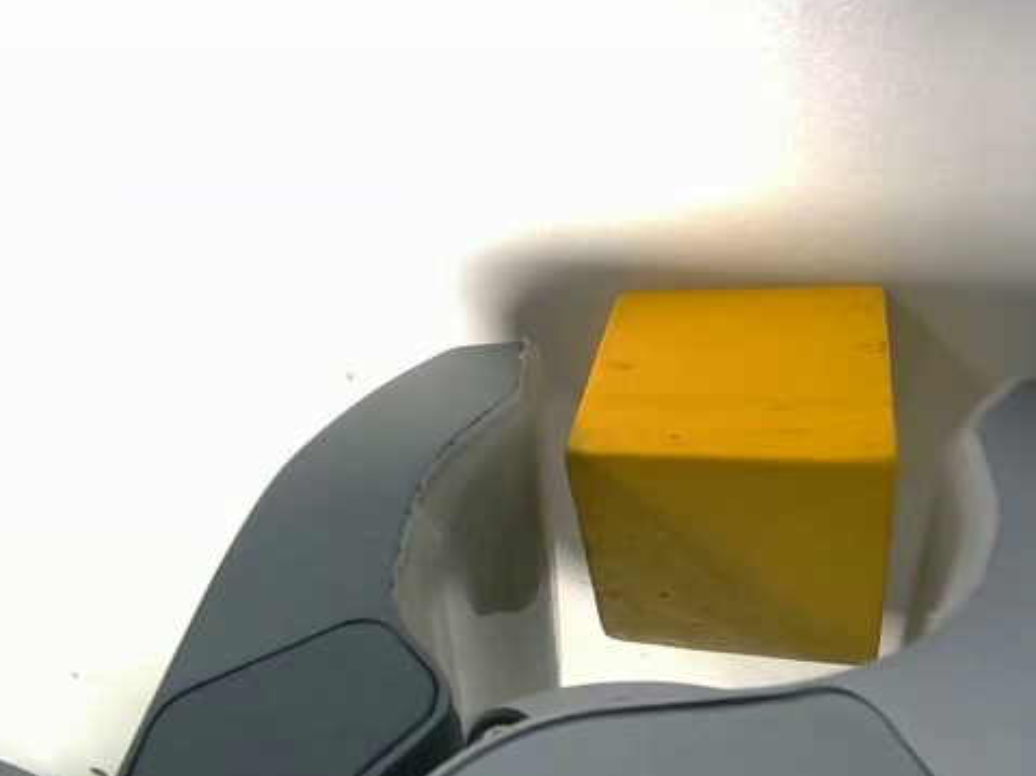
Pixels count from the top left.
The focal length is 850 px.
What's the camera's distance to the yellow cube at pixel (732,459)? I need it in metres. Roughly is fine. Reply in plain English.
From the viewpoint of this photo, the yellow cube at pixel (732,459) is 0.10 m away.
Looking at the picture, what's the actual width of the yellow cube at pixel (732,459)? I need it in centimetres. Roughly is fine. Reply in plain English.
Width-wise, the yellow cube at pixel (732,459) comes in at 4 cm.
